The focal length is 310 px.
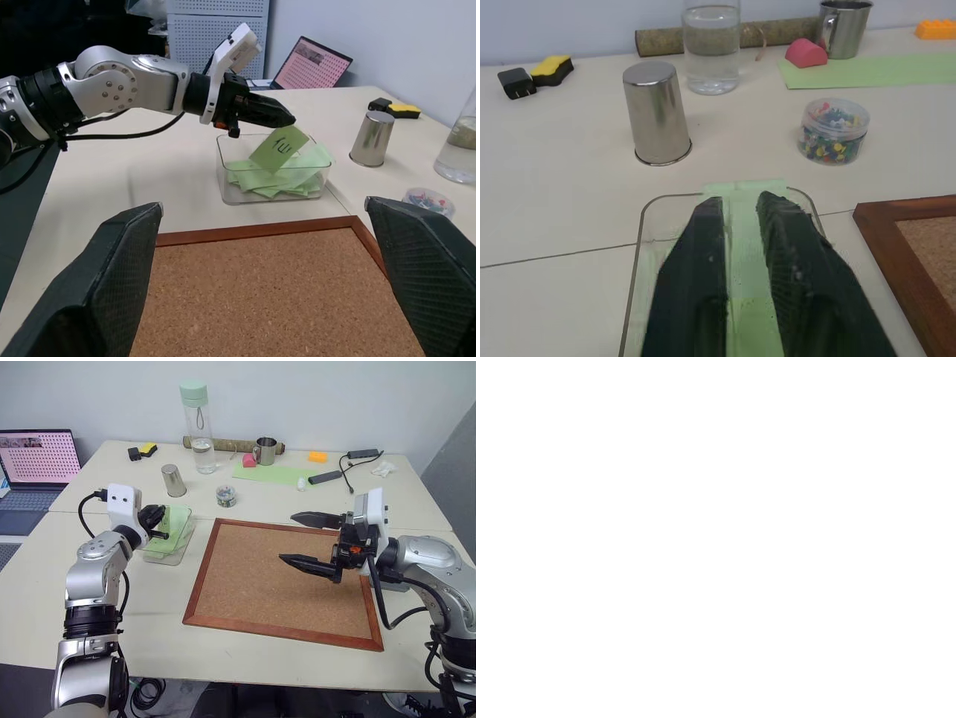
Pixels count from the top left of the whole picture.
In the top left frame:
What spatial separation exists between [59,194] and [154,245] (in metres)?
0.376

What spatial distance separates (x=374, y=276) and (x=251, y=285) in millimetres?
128

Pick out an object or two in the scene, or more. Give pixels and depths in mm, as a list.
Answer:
- green note (278, 147): 411 mm

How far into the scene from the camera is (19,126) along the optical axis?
287mm

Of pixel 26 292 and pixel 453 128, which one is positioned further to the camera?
pixel 453 128

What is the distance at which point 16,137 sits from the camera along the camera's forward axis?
11.51 inches

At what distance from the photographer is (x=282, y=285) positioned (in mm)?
297

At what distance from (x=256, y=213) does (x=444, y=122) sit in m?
0.582

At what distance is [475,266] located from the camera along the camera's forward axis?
6.2 cm

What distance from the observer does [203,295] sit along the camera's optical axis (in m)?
0.280

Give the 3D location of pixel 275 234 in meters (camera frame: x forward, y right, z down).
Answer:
(0.357, 0.044, 0.065)

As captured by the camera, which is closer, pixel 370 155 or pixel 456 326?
pixel 456 326

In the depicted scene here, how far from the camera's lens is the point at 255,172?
407mm

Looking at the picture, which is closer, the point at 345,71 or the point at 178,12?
the point at 345,71

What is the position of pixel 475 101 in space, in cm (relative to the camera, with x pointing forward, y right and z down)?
(46.8, 36.3, -11.9)

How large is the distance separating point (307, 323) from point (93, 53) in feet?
1.034

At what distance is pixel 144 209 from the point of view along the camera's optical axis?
91 mm

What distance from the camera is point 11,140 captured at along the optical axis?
0.292m
